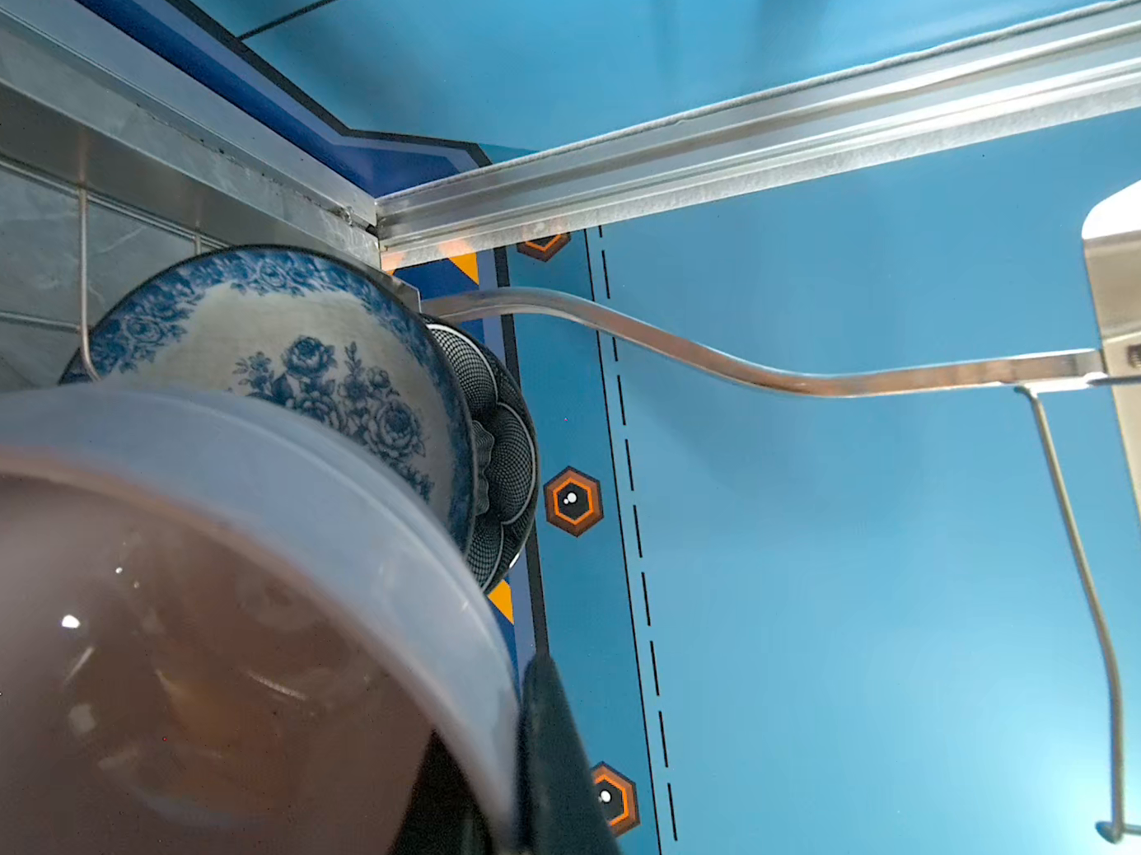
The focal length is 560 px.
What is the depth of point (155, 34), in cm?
24.6
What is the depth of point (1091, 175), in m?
0.329
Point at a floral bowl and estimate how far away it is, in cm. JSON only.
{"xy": [269, 323], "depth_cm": 17.5}
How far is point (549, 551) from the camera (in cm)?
41.9
